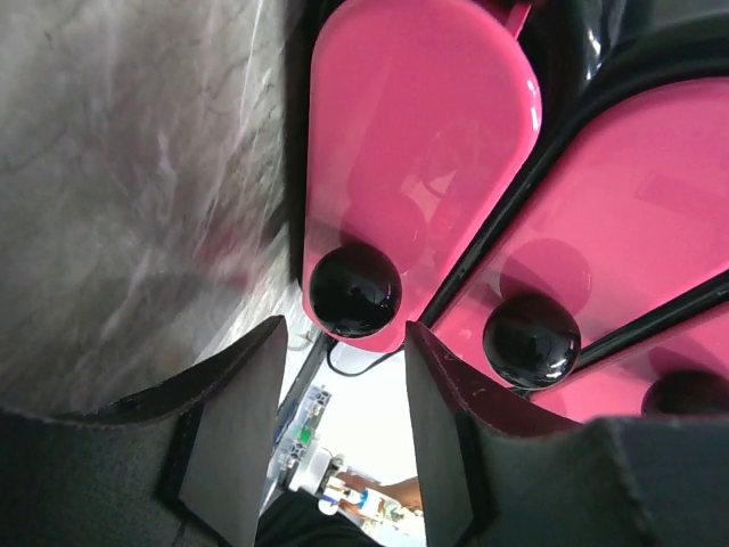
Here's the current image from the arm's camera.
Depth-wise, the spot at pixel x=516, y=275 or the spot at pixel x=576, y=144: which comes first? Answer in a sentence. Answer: Weighing the spot at pixel x=516, y=275 against the spot at pixel x=576, y=144 for camera distance, the nearer is the spot at pixel x=576, y=144.
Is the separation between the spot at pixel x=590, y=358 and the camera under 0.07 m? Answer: No
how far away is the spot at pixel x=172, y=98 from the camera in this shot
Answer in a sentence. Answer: In camera coordinates, the spot at pixel x=172, y=98 has a depth of 0.071 m.
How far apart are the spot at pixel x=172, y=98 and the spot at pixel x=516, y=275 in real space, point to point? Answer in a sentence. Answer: The vector from the spot at pixel x=172, y=98 to the spot at pixel x=516, y=275 has a length of 0.108 m.
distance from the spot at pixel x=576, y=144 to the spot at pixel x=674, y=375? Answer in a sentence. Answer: The vector from the spot at pixel x=576, y=144 to the spot at pixel x=674, y=375 has a length of 0.095 m.
